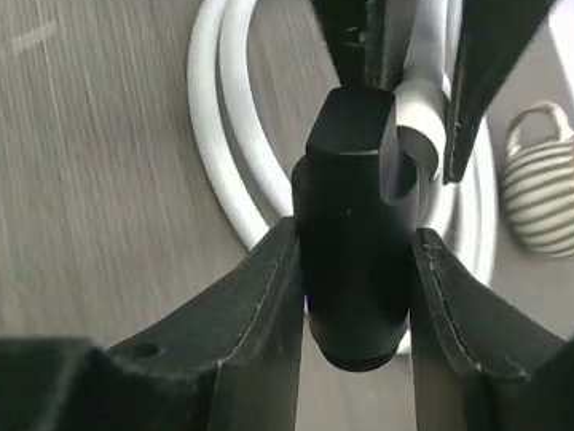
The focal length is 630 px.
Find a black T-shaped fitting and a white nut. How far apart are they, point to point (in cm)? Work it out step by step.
Black T-shaped fitting: pixel (357, 240), depth: about 12.0 cm
White nut: pixel (424, 123), depth: about 17.2 cm
Offset across the image: about 3.1 cm
Depth offset = 17.2 - 12.0 = 5.2 cm
Distance = sqrt(offset across the image^2 + depth offset^2) = sqrt(3.1^2 + 5.2^2) = 6.1 cm
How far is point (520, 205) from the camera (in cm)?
48.7
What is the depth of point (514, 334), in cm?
8.1
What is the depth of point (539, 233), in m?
0.484
